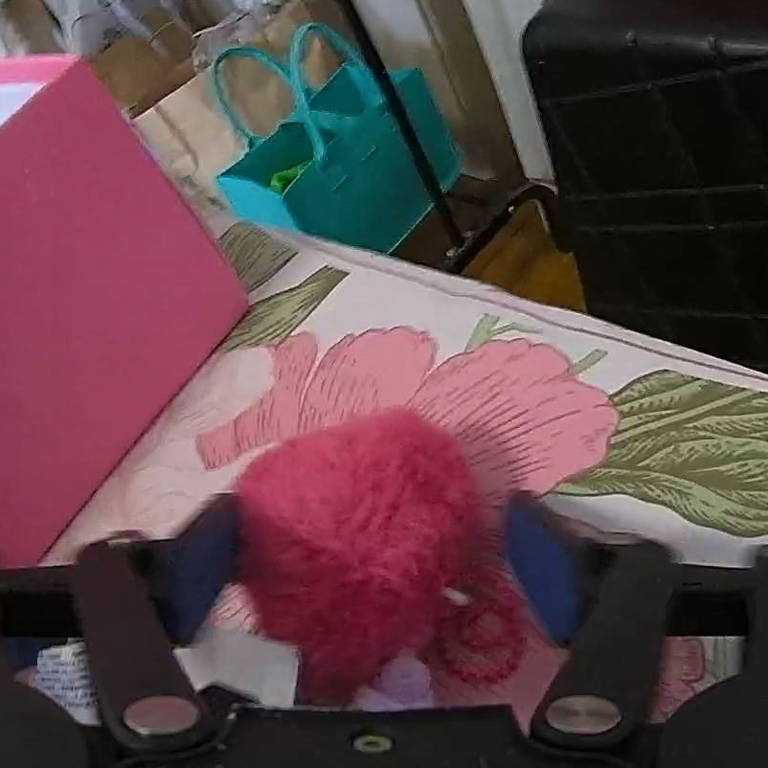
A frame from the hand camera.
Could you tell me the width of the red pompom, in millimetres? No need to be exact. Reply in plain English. The physical width of the red pompom comes out to 50 mm.
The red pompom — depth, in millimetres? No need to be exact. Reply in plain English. By my estimate, the red pompom is 129 mm from the camera.
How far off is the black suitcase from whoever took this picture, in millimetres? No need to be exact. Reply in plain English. In this image, the depth of the black suitcase is roughly 518 mm.
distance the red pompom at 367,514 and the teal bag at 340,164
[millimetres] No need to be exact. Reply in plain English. The distance separating the red pompom at 367,514 and the teal bag at 340,164 is roughly 815 mm.
